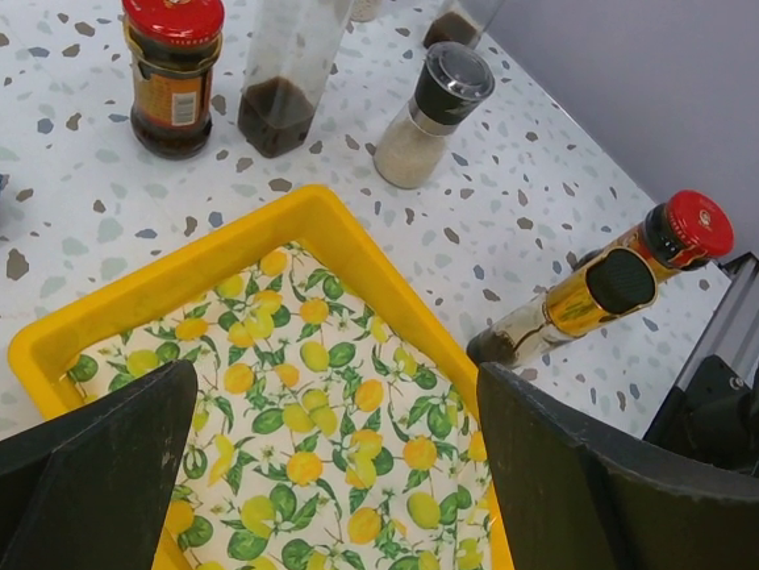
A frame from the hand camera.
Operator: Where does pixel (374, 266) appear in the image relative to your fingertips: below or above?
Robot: Above
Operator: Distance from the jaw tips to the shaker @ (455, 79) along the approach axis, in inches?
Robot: 12.5 inches
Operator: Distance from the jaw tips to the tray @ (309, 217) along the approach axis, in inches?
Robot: 9.5 inches
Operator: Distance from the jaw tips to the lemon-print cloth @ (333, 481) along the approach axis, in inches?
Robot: 1.9 inches
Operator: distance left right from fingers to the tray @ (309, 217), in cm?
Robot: 3.4 centimetres to the left
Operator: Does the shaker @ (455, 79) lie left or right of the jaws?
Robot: Right
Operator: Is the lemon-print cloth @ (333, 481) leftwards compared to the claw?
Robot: Yep
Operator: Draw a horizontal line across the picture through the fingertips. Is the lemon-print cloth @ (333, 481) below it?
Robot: Yep
